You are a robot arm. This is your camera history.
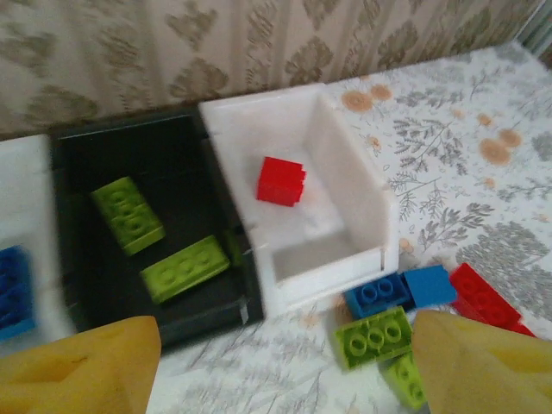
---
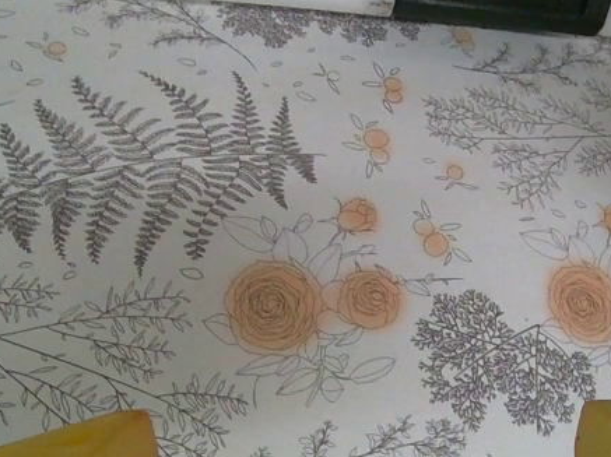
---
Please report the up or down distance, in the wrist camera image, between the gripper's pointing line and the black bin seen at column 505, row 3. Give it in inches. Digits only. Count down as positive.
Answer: -2.2
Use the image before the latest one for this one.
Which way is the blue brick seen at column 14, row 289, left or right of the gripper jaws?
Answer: left
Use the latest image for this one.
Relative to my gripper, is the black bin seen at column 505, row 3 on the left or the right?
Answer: right
